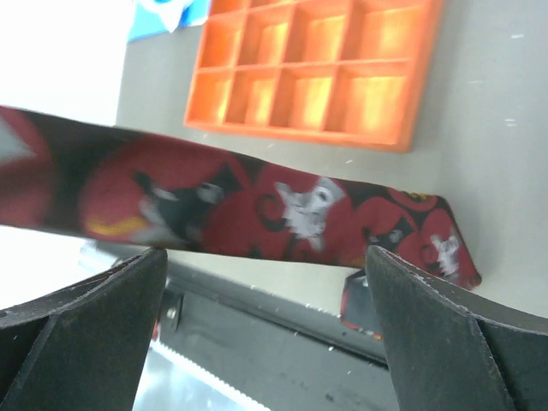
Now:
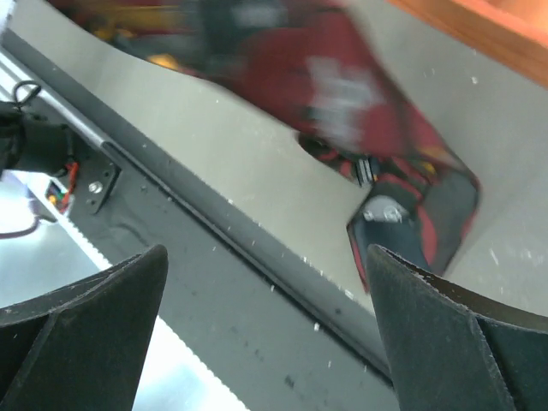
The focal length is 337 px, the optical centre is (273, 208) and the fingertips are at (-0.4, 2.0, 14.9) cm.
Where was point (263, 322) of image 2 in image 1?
[298, 360]
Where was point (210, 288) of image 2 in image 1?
[259, 351]
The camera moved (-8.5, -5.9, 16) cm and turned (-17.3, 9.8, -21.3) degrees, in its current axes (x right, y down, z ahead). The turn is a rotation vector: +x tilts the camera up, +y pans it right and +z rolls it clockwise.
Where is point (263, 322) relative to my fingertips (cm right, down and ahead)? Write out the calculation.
Same point in image 1: (298, 360)
Lens distortion: small
Without the rotation = (298, 360) rotated by (17.3, -9.8, 21.3) degrees = (206, 241)
Shift in y = 241 - 322 = -81 px
Pixels from centre = 241 - 208 = 33 px
Depth = (focal length * move down - pixels from centre * move ahead) / shift = (337 * (-5.9) - 33 * 16) / (-81) = (-1988.3 - 528) / (-81) = -2516.3 / (-81) = 31.1 cm
Right of the camera = (x - centre x) * depth / focal length = (263 - 273) * 31.1 / 337 = -0.9 cm
Down from the camera = (y - centre y) * depth / focal length = (322 - 208) * 31.1 / 337 = 10.5 cm
Offset = (right, down, depth) - fingertips = (-0.9, 10.5, 31.1) - (-0.4, 2.0, 14.9) = (-0.5, 8.5, 16.2) cm
Would the fingertips close on that exact spot? no
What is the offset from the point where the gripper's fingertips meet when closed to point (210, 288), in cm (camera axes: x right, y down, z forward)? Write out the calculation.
Same point in image 1: (259, 351)
Lens distortion: small
Without the rotation = (259, 351) rotated by (17.3, -9.8, 21.3) degrees = (173, 222)
Shift in y = 222 - 288 = -66 px
Pixels from centre = 222 - 208 = 14 px
Depth = (focal length * move down - pixels from centre * move ahead) / shift = (337 * (-5.9) - 14 * 16) / (-66) = (-1988.3 - 224) / (-66) = -2212.3 / (-66) = 33.5 cm
Right of the camera ~ -6.4 cm
Down from the camera ~ 8.1 cm
Offset = (right, down, depth) - fingertips = (-6.4, 8.1, 33.5) - (-0.4, 2.0, 14.9) = (-6.0, 6.1, 18.6) cm
Would the fingertips close on that exact spot? no
